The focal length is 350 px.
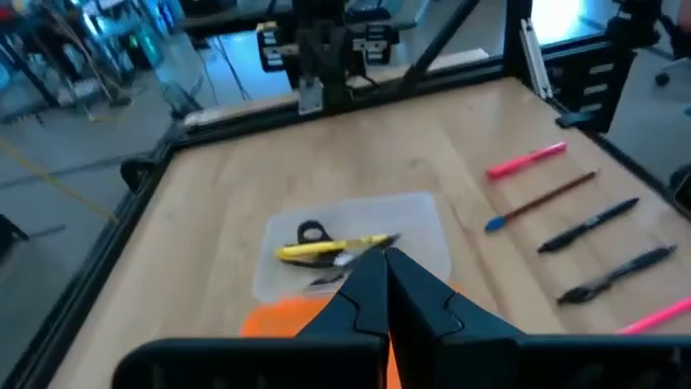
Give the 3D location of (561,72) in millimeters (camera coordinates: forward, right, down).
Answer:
(692, 427, -250)

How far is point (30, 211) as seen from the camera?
234.9 centimetres

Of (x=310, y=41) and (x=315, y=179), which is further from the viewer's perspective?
(x=315, y=179)

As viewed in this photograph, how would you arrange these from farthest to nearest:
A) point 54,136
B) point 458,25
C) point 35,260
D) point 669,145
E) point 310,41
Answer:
point 54,136 > point 35,260 > point 669,145 > point 458,25 > point 310,41

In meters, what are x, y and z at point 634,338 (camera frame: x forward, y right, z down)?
(0.035, 0.029, 0.014)

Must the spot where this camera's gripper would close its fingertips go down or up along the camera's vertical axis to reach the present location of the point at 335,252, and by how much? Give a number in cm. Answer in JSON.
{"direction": "down", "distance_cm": 4.7}

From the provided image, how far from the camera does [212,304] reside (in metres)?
0.42

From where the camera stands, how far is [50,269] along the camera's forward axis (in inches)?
72.90

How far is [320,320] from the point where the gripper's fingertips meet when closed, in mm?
49

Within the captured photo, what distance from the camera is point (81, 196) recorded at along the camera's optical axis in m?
2.39

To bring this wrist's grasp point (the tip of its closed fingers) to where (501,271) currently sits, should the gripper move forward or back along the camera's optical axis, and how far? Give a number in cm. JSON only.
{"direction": "forward", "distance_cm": 26.7}

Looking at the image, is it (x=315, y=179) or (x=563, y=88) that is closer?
(x=315, y=179)

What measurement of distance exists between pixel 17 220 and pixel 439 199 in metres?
2.94

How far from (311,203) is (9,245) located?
247.2 cm

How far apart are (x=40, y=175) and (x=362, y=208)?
317.6cm

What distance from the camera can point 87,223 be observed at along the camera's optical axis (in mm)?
2111

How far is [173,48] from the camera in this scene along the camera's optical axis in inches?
173.24

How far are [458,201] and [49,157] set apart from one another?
3694mm

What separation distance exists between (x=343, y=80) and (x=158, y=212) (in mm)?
419

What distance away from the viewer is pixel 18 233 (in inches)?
82.74

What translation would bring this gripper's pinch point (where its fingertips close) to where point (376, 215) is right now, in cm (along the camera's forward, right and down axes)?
(36.5, 2.8, 0.5)

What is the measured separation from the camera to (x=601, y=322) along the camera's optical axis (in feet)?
1.04

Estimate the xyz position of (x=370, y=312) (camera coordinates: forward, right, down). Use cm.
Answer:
(6.6, 0.4, 2.2)

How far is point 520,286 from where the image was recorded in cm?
35.8

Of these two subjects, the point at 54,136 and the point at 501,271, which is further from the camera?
the point at 54,136

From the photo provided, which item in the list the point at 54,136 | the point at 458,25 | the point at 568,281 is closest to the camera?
the point at 568,281

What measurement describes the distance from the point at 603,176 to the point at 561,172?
0.152 ft
